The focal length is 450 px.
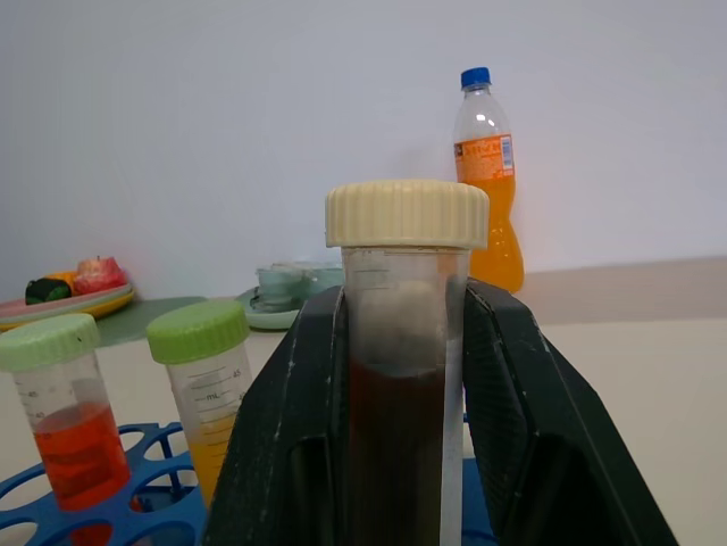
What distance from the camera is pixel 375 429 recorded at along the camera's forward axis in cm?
8.7

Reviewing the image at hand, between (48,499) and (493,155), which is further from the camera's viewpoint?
(493,155)

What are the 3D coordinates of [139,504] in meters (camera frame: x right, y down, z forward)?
(-0.091, 0.095, 0.181)

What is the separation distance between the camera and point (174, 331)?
0.144 metres

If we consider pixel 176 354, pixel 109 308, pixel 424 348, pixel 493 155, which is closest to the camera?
pixel 424 348

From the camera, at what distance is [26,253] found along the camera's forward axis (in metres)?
0.825

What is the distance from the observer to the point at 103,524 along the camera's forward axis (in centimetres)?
16.9

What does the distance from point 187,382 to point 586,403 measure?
12.4 cm

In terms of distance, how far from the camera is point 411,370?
85mm

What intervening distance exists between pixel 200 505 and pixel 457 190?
0.514 ft

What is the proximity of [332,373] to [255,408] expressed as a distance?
0.012m

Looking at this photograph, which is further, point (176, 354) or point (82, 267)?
point (82, 267)

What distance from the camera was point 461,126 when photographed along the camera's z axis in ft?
1.593

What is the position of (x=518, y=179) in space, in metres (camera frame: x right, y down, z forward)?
(0.194, -0.114, 0.548)

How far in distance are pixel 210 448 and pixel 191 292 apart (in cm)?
64.0

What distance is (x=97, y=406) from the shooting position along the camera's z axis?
176 mm

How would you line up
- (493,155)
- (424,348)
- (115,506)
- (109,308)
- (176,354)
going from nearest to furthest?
(424,348)
(176,354)
(115,506)
(493,155)
(109,308)

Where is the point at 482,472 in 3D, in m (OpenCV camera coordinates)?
(0.022, 0.036, 0.080)

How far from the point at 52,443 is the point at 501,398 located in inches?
7.12

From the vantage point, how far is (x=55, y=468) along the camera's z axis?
173 mm

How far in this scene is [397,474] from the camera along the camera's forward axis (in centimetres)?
8.8

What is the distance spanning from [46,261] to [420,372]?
94.4 cm
